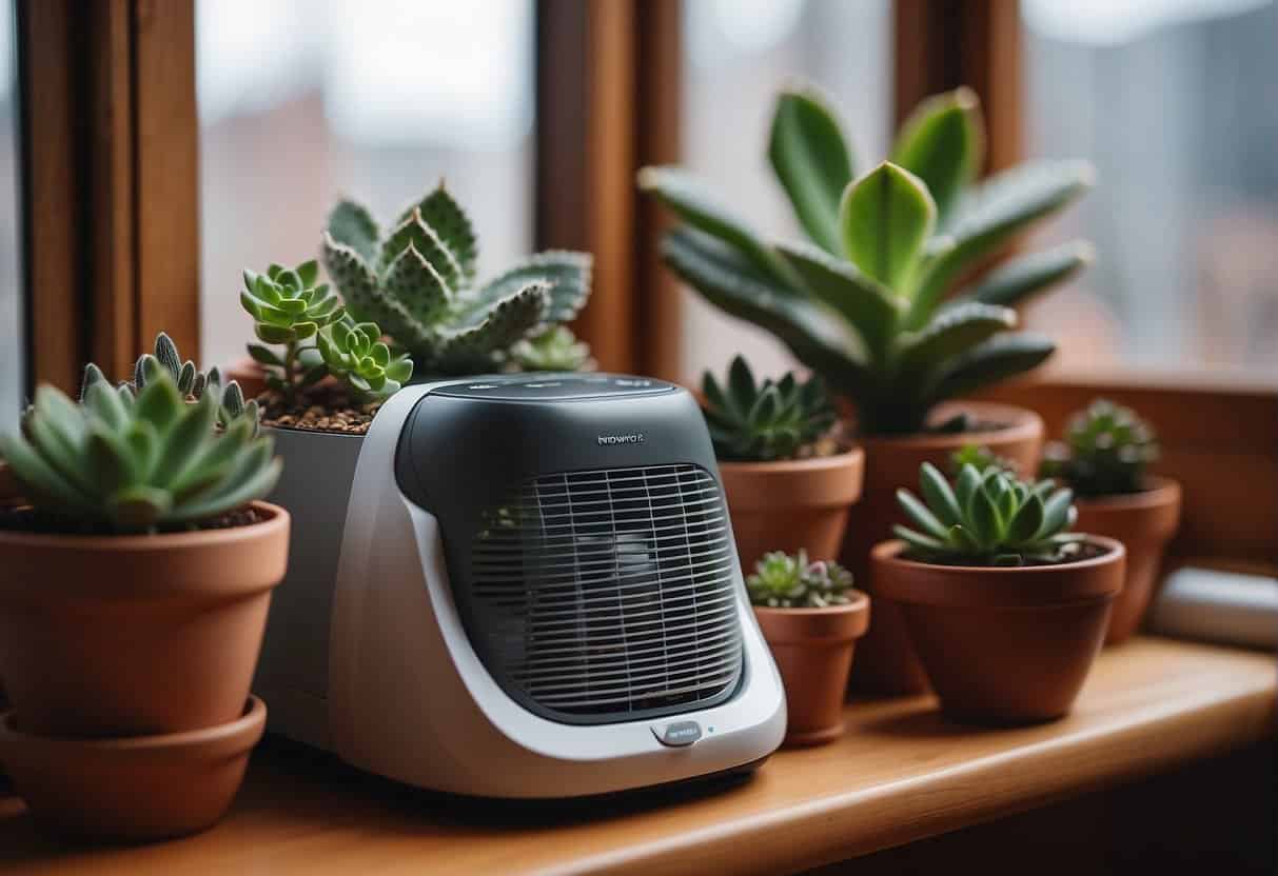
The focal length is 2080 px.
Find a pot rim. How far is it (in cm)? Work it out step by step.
Pixel: (1003, 580)
Edge pixels: (876, 582), (1121, 580)
Size in the image = √((1121 − 876)² + (582 − 580)²) = 245 px
True size ≈ 14.9 cm
Distance = focal length × true size ÷ size in the image = 2080 × 14.9 ÷ 245 = 126.5 cm
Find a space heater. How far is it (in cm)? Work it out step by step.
Pixel: (532, 596)
Edge pixels: (290, 570), (758, 631)
Size in the image = √((758 − 290)² + (631 − 570)²) = 472 px
True size ≈ 25.3 cm
Distance = focal length × true size ÷ size in the image = 2080 × 25.3 ÷ 472 = 111.5 cm
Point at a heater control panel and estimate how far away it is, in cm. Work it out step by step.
Pixel: (555, 387)
Edge pixels: (432, 392), (677, 387)
Size in the image = √((677 − 432)² + (392 − 387)²) = 245 px
True size ≈ 13.9 cm
Distance = focal length × true size ÷ size in the image = 2080 × 13.9 ÷ 245 = 118.0 cm
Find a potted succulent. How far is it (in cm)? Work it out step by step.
Pixel: (889, 295)
Edge pixels: (813, 91), (920, 683)
Size in the image = √((920 − 813)² + (683 − 91)²) = 602 px
True size ≈ 42.4 cm
Distance = focal length × true size ÷ size in the image = 2080 × 42.4 ÷ 602 = 146.5 cm
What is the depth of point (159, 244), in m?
1.28
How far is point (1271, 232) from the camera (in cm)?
164.9
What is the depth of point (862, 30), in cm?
179.9
